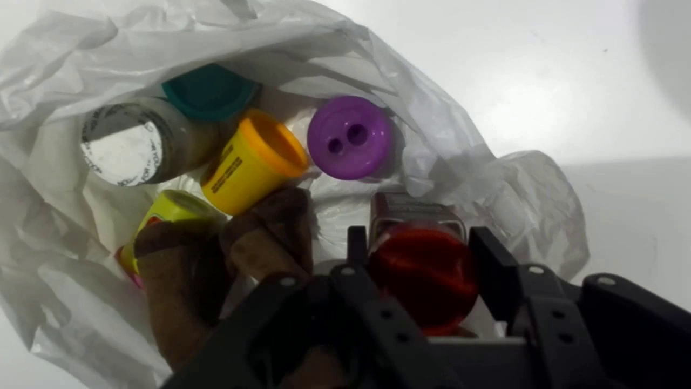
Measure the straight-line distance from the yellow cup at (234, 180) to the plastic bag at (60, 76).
Approx. 10.0 centimeters
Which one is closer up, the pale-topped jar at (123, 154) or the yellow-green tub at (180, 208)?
The pale-topped jar
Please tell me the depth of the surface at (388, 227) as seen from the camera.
Approx. 16.5 centimeters
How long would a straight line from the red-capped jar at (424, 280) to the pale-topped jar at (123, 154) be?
Approx. 15.0 centimeters
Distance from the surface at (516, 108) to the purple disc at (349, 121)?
Approx. 12.3 centimeters
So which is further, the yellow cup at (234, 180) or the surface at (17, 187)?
The yellow cup at (234, 180)
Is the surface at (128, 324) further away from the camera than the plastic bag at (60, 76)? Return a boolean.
True
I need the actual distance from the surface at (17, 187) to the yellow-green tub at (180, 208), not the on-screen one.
Approx. 8.1 centimeters
